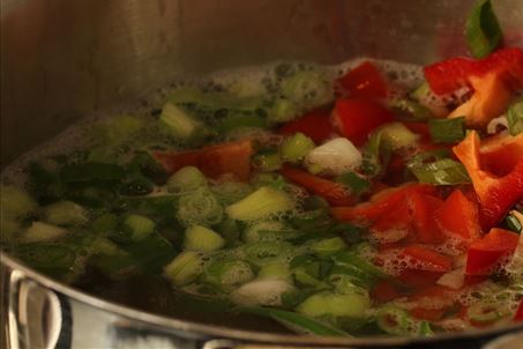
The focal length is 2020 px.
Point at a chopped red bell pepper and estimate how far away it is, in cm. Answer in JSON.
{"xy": [509, 183], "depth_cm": 61.8}
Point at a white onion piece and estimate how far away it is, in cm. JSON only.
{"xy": [261, 292], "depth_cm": 58.6}
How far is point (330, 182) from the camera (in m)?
0.641
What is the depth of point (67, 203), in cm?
63.0
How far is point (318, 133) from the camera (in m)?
0.667
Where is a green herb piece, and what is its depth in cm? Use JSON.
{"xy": [483, 29], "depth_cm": 67.7}
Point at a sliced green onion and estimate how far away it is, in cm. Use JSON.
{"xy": [297, 321], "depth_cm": 55.5}
